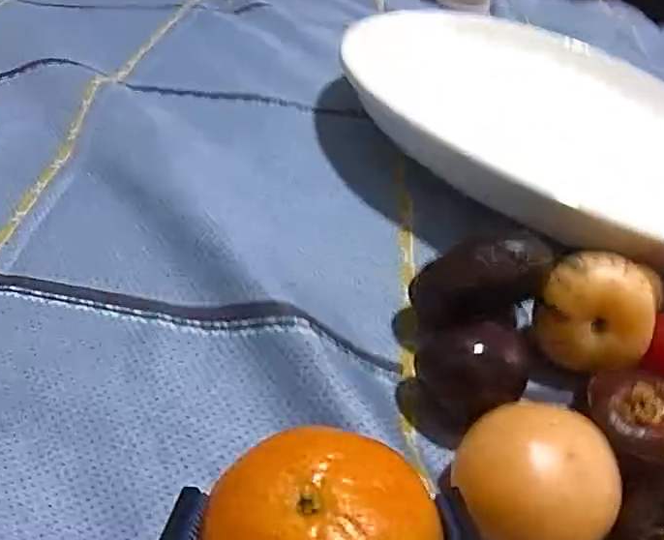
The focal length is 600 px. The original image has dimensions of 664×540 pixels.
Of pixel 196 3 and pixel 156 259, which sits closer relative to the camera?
pixel 156 259

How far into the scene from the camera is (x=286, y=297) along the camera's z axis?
0.180m

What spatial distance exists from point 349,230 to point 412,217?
30 millimetres

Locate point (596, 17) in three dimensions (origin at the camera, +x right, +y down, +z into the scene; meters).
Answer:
(0.315, -0.314, 0.625)

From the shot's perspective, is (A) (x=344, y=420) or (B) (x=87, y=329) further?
(B) (x=87, y=329)

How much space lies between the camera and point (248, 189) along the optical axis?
0.762 ft

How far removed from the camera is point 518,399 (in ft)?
0.512

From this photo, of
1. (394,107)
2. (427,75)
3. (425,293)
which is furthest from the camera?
(427,75)

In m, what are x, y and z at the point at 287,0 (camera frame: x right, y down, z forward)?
(-0.035, -0.228, 0.464)

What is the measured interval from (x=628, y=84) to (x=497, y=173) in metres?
0.238

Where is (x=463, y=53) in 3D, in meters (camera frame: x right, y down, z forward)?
(0.084, -0.141, 0.361)

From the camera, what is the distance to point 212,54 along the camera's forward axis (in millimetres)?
349

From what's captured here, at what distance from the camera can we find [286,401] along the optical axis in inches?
6.17

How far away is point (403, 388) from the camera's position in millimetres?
169

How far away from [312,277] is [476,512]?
0.321 ft

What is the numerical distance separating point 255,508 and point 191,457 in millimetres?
52

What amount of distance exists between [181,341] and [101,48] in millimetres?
261

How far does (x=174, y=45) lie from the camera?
0.357 metres

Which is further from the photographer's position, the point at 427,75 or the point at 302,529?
the point at 427,75

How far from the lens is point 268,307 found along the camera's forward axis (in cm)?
17.5

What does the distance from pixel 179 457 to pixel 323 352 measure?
1.93 inches

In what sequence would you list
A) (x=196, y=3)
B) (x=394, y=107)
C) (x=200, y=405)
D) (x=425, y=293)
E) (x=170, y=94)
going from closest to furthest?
(x=200, y=405), (x=425, y=293), (x=394, y=107), (x=170, y=94), (x=196, y=3)

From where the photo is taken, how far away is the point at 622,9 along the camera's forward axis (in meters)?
0.671
